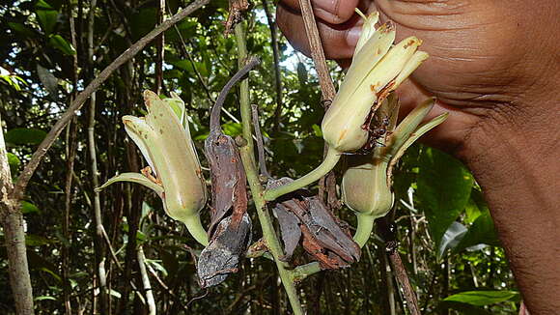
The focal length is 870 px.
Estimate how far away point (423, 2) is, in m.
0.43
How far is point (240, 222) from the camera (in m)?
0.33
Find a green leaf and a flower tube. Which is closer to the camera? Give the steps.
Green leaf: pixel (442, 190), depth: about 71.4 cm
Flower tube: pixel (169, 160), depth: about 34.1 cm
Depths: 34.1 < 71.4
Answer: flower tube
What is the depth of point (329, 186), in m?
0.37
